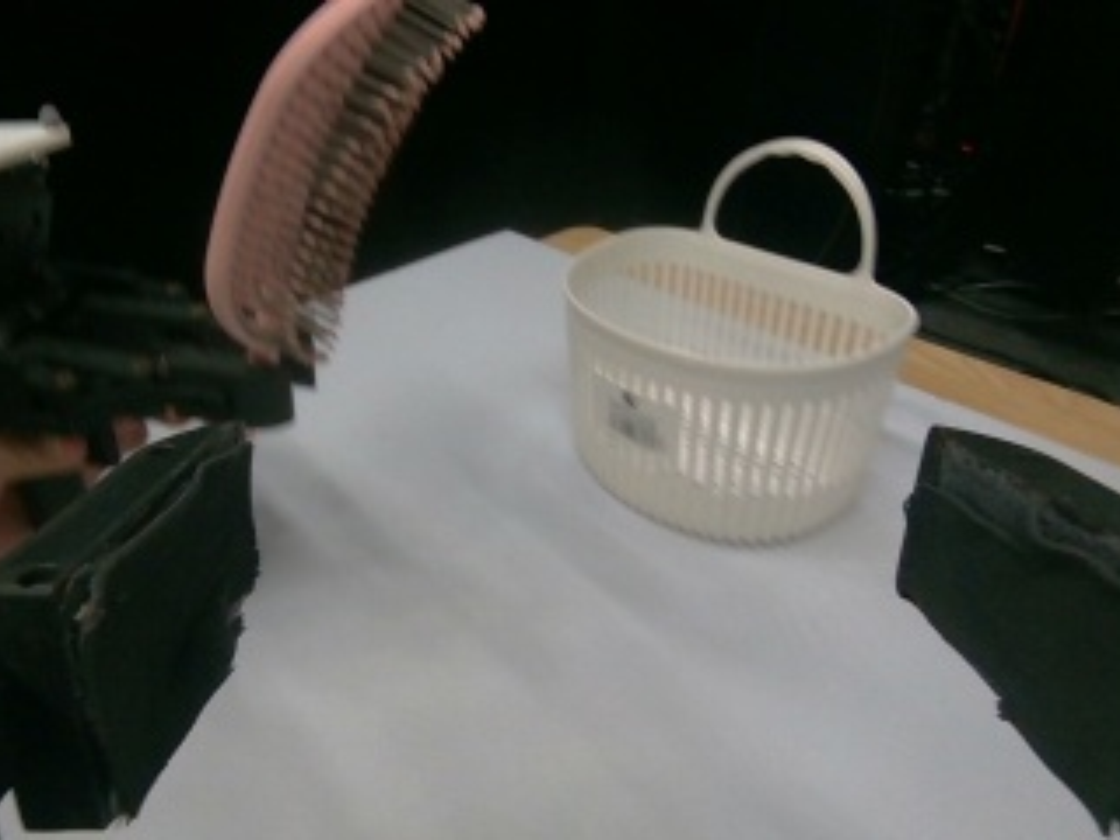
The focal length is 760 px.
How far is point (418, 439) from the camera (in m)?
0.441
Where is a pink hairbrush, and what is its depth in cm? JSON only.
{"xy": [358, 64], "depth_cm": 19.1}
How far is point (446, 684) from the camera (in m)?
0.302
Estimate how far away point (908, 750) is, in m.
0.266
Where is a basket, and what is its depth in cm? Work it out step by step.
Pixel: (740, 460)
Endpoints: (574, 422), (892, 294)
Apparent size = √((892 - 574)² + (422 - 294)²) = 343 px
Actual size ≈ 15.4 cm
Depth = focal length × actual size / apparent size = 760 × 15.4 / 343 = 34.1 cm
